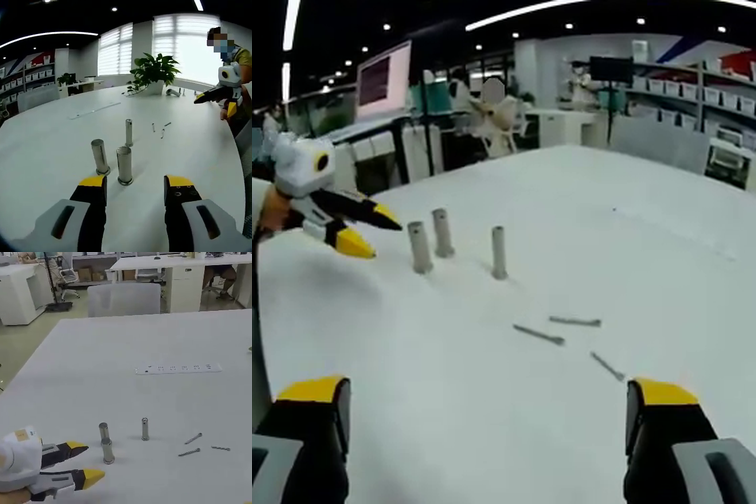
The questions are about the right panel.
Is point column 401, row 148 nearer the camera than point column 528, row 342 is?
no
At what distance from the camera does the cotter pins @ column 536, row 334 appear?
260 mm
Could you estimate how far point column 520, row 284 is from the camera?
328 mm
What depth does the camera see point column 452, row 491 at?
133 mm
